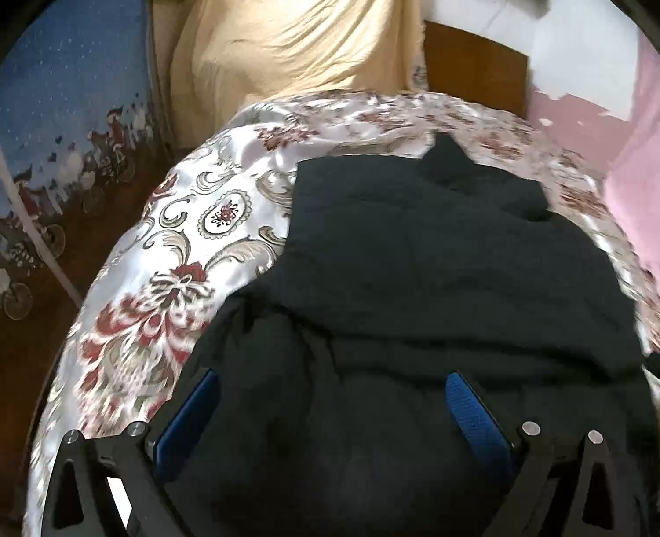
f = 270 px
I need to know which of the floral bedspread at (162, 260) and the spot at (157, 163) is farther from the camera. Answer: spot at (157, 163)
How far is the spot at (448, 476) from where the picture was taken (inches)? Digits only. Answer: 4.4
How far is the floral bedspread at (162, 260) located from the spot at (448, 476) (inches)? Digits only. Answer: 11.6
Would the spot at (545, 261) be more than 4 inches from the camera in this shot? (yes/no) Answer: yes
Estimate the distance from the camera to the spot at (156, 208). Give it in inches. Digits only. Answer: 11.9
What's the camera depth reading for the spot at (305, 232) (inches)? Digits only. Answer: 9.5
